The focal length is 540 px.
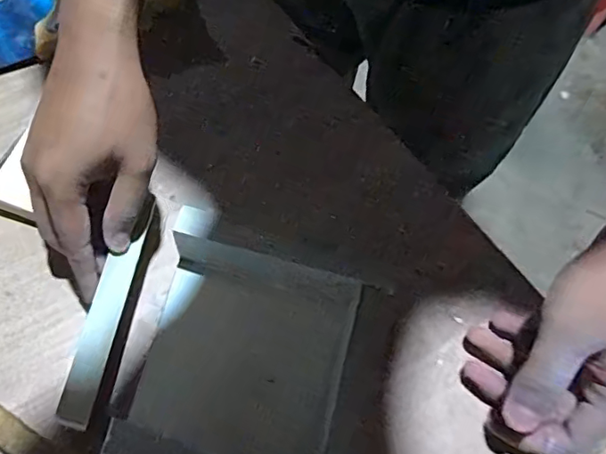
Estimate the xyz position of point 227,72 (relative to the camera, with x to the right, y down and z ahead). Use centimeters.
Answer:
(-8.3, -16.6, 56.9)

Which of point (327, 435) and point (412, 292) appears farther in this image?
point (412, 292)

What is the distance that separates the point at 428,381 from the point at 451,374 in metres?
0.015

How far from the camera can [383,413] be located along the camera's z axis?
0.357 m

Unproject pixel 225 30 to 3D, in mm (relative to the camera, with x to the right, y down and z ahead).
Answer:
(-85, -208, 562)

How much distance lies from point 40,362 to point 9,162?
0.150m

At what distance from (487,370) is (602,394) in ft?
0.196

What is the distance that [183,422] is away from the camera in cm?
33.9

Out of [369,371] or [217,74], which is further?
[217,74]

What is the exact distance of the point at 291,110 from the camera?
580 millimetres

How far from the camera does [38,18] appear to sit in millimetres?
446

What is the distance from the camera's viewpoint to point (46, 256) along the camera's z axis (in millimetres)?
364

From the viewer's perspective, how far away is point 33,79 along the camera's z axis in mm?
428

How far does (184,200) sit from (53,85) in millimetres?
137

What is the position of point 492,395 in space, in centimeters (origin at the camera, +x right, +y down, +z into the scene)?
(10.8, 10.0, 36.0)

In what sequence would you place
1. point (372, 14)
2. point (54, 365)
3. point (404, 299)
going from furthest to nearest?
1. point (372, 14)
2. point (404, 299)
3. point (54, 365)

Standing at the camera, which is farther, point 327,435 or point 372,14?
point 372,14

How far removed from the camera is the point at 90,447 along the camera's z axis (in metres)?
0.317

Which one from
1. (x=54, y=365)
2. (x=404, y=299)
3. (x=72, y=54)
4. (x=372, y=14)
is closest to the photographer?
(x=72, y=54)

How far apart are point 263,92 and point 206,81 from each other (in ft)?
0.203

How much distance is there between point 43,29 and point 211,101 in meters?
0.189

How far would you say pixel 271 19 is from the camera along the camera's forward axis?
1.853 feet

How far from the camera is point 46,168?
0.282 m
